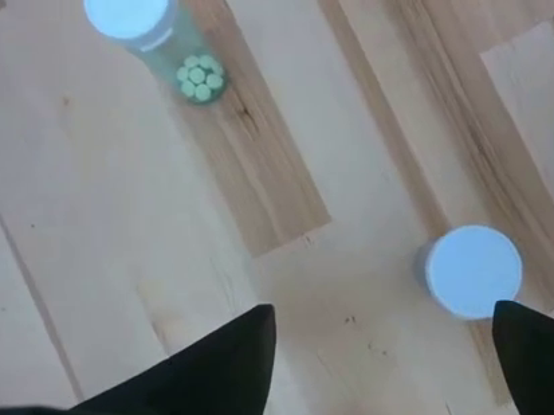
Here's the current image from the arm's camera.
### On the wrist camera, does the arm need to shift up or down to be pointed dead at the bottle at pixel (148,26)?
Up.

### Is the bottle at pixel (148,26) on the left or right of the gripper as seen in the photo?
Left.

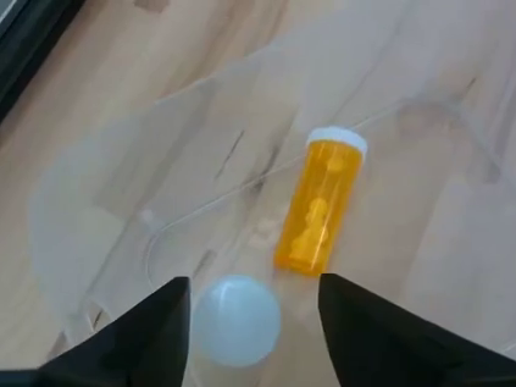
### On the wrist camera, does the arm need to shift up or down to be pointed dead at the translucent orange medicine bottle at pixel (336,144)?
Up.

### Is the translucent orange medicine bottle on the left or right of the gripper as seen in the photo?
Right.

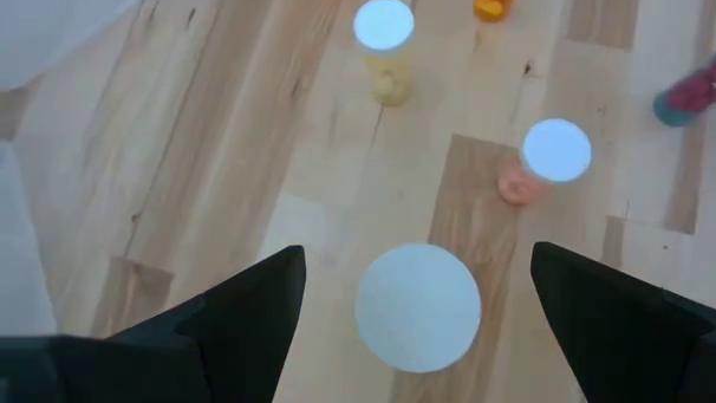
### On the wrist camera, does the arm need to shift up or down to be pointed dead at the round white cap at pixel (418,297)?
Down.

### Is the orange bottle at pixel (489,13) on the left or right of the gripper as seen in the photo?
Right.

